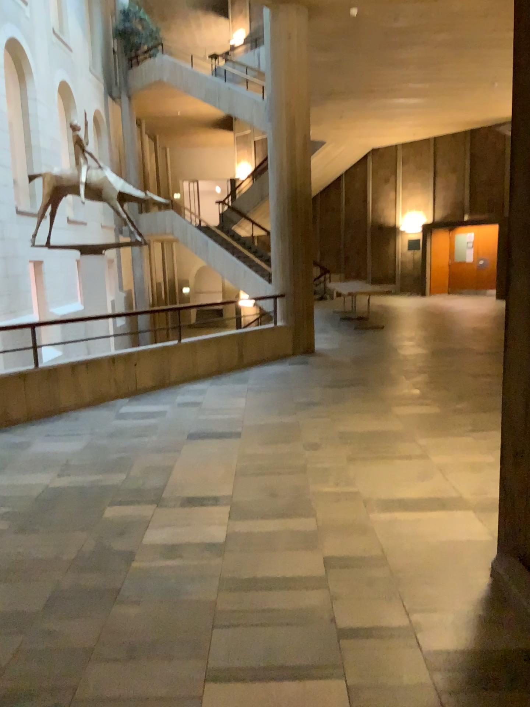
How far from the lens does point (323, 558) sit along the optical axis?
2910 millimetres

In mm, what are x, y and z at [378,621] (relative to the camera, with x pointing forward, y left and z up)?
(2406, -459, -1105)

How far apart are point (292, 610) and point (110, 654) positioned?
750 mm

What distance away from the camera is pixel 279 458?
14.3ft

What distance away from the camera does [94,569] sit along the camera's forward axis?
2885mm

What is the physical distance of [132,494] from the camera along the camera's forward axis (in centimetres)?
376

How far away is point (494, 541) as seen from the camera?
2957 mm

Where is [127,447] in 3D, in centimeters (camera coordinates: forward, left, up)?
(468, 111, -76)

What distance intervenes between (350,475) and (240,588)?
1501 millimetres

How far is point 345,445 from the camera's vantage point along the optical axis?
460cm

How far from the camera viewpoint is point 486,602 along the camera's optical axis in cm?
250

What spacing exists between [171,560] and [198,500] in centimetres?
72

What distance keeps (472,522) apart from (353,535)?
68 centimetres

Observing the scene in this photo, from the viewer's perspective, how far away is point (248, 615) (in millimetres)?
2463

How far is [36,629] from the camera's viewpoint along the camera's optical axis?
2.42m

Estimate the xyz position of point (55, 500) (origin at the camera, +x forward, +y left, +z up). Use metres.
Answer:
(3.71, 1.33, -0.94)
